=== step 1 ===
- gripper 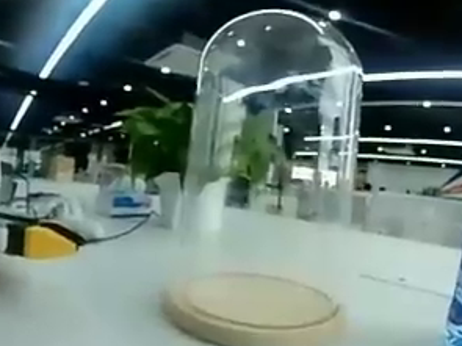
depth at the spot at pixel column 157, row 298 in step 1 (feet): 1.0
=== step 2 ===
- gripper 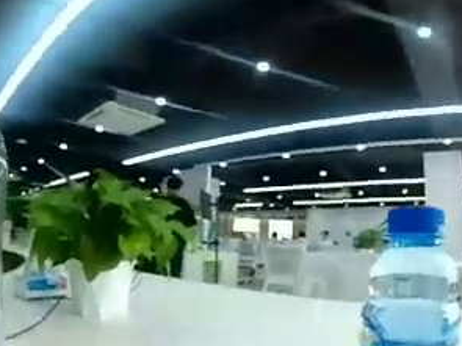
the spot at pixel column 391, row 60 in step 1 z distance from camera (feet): 11.6
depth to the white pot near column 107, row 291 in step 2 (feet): 2.1
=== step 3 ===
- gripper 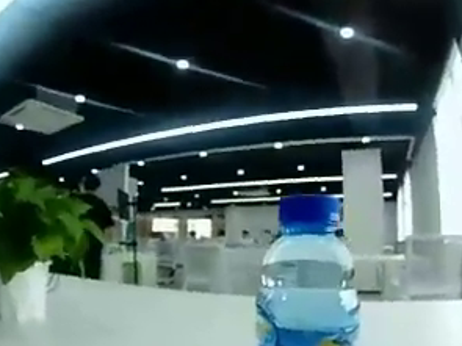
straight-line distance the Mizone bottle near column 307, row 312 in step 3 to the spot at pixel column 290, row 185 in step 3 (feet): 16.6
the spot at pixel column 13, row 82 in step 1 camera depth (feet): 13.9
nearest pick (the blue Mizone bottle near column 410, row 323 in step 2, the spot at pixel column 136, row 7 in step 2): blue Mizone bottle near column 410, row 323 in step 2
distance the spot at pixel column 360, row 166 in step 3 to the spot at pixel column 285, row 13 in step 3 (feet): 10.5
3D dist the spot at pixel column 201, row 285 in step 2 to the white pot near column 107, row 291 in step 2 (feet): 2.3
